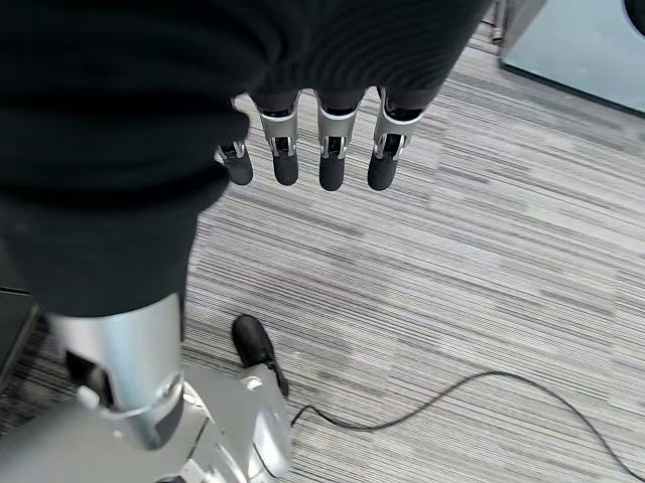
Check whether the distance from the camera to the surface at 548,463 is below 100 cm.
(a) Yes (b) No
(a) Yes
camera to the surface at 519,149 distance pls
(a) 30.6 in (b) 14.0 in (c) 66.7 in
(a) 30.6 in
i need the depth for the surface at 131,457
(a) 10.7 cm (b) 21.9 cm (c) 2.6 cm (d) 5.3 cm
(b) 21.9 cm
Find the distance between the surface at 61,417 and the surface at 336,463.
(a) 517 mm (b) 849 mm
(a) 517 mm
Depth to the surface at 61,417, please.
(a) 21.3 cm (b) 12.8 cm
(a) 21.3 cm
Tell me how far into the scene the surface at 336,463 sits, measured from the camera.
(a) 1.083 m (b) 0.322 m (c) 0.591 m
(c) 0.591 m
